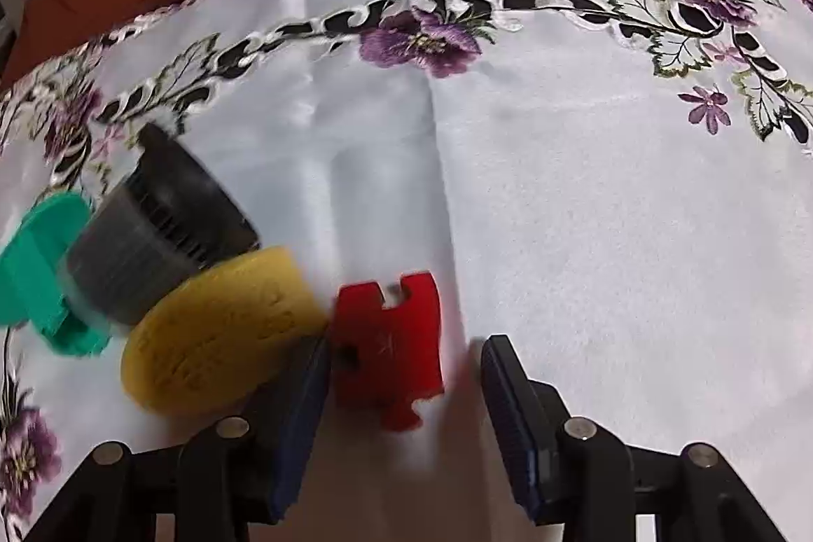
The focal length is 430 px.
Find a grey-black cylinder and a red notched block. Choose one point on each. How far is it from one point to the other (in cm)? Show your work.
Grey-black cylinder: at (162, 226), depth ≈ 11.8 cm
Red notched block: at (390, 349), depth ≈ 12.1 cm
Difference in the image plane ≈ 7.9 cm
Depth difference = 12.1 − 11.8 = 0.3 cm
Total distance = √(difference in the image plane² + depth difference²) = √(7.9² + 0.3²) = 7.9 cm
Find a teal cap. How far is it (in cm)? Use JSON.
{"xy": [40, 279], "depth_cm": 12.2}
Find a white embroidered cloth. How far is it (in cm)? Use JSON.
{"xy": [589, 233], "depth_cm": 14.3}
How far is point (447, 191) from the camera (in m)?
0.157
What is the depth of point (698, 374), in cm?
11.4
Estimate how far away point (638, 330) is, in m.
0.125
